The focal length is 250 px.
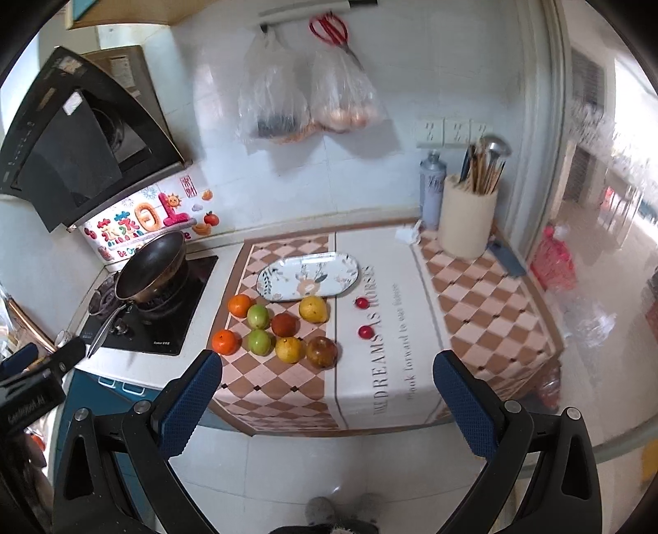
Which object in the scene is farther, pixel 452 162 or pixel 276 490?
pixel 276 490

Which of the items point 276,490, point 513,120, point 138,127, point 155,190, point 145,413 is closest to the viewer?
point 145,413

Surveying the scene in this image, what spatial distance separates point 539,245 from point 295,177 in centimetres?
81.9

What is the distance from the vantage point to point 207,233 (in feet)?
2.873

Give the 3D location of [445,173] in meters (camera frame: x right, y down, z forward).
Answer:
(0.332, -0.298, 0.617)

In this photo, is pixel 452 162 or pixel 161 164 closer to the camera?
pixel 161 164

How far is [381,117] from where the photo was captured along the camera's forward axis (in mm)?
513

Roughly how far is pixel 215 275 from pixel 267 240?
21.8cm

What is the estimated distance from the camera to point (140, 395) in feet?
1.976

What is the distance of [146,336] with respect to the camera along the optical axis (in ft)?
2.092

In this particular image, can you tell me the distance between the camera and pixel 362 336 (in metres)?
0.534

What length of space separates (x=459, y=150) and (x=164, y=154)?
0.868 m

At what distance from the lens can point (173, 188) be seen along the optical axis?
0.725 meters

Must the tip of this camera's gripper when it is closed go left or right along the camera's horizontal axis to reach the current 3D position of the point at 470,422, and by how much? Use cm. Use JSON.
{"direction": "right", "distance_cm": 5.1}

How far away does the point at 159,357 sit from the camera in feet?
1.900

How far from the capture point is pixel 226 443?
3.518ft

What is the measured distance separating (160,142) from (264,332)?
0.583 metres

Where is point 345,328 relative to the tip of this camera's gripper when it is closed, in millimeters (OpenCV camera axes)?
(39, 75, 435)

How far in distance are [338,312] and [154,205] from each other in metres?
0.780

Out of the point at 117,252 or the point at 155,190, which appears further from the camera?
the point at 117,252

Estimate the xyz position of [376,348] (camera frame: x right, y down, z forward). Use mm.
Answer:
(103, 147, 514)

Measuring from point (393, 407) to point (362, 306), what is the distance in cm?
24.6

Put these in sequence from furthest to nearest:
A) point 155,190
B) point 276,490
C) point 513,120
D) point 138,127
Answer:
point 276,490 → point 155,190 → point 513,120 → point 138,127

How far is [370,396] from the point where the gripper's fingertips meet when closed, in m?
0.381

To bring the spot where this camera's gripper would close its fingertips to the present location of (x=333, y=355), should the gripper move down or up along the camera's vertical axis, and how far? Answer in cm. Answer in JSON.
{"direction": "down", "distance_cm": 11.3}

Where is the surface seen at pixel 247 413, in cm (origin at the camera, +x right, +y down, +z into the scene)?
(-19.5, 33.0, 53.8)

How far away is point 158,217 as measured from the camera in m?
0.804
